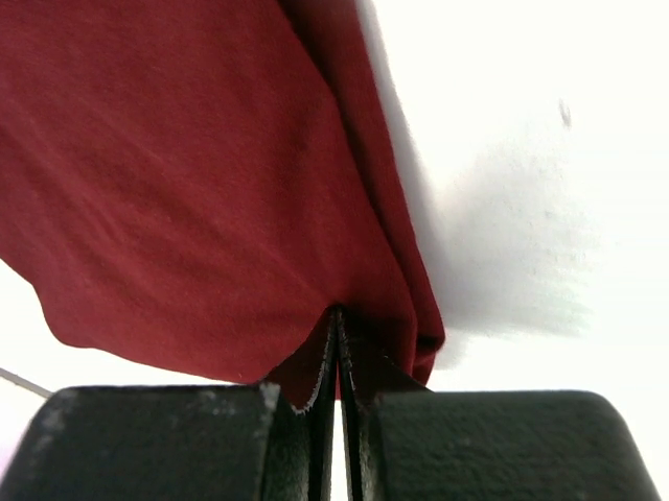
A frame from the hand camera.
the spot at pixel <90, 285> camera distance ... 0.193 meters.
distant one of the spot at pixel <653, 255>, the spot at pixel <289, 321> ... The spot at pixel <289, 321>.
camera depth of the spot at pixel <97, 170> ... 0.143 meters.
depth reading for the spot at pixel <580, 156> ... 0.085 meters.
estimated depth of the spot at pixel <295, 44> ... 0.091 meters.
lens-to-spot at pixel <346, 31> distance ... 0.085 meters.
